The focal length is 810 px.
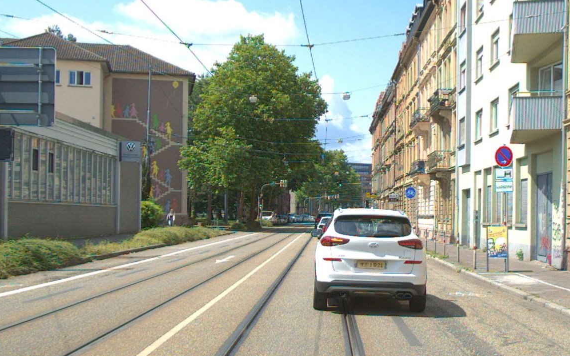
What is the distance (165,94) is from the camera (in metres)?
78.3

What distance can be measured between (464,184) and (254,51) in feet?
125

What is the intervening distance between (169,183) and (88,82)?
11.6 metres

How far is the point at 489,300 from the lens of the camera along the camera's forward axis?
15241 mm

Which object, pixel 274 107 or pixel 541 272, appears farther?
pixel 274 107

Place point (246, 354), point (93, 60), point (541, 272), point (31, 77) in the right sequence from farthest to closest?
point (93, 60) → point (31, 77) → point (541, 272) → point (246, 354)

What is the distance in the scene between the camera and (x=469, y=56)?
39.5m

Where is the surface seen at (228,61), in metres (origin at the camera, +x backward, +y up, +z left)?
(-74.88, 10.12, 5.13)

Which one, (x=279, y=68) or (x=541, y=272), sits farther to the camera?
(x=279, y=68)

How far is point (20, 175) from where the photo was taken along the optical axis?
35.5 m

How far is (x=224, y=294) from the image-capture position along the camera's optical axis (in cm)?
1526

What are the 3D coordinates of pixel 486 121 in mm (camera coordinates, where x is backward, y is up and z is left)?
(-35469, 2403, -8984)

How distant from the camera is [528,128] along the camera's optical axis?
77.4 ft

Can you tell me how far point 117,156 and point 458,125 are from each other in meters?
21.6

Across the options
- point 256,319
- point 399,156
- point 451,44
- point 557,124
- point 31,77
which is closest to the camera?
point 256,319

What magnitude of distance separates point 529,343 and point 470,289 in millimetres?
7887

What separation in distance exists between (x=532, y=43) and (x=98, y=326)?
60.4 ft

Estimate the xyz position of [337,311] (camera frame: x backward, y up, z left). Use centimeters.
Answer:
(-1302, -206, -85)

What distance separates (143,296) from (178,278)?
4.25 m

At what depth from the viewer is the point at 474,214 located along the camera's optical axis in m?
38.1

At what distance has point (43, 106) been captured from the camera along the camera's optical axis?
29.1 metres

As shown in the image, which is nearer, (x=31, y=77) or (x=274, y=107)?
(x=31, y=77)

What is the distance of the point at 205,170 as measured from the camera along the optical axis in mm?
74491
